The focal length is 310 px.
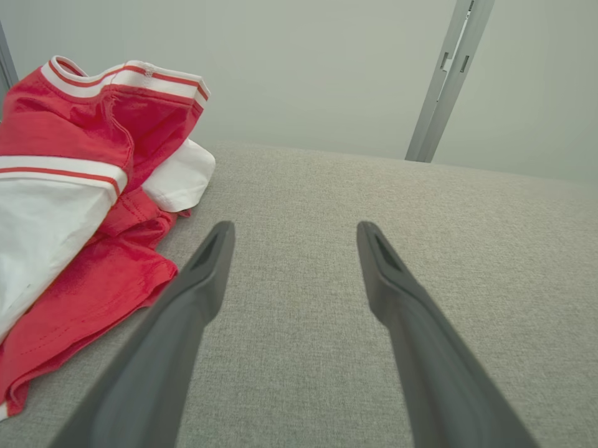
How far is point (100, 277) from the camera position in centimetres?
20.1

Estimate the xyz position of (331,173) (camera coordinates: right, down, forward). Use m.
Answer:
(0.043, -0.069, 0.403)

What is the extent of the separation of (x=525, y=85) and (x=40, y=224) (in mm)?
908

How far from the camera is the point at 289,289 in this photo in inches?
9.39

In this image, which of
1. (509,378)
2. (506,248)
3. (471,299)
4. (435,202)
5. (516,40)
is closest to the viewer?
(509,378)

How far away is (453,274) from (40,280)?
309mm

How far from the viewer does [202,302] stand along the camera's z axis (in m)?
0.076

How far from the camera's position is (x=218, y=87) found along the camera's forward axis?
2.235 feet

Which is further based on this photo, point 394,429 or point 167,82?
point 167,82

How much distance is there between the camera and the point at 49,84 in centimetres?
22.1

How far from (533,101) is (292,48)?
1.900ft

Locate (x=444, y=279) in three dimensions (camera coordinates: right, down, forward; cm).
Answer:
(12.5, 4.7, 26.4)

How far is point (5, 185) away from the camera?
19.2 centimetres

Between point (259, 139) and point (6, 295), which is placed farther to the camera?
point (259, 139)

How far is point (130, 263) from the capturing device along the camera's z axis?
0.220 m

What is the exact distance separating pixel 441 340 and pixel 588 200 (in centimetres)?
53.9

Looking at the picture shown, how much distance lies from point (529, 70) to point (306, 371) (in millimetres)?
821

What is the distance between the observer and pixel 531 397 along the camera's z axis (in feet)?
0.652

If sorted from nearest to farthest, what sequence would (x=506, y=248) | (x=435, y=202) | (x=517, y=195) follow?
(x=506, y=248) < (x=435, y=202) < (x=517, y=195)

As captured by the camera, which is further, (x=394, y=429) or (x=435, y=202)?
(x=435, y=202)

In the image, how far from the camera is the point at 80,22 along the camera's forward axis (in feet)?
1.945

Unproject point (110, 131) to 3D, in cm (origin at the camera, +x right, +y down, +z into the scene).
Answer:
(-12.9, -6.3, 19.6)

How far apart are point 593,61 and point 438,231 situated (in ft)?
2.336
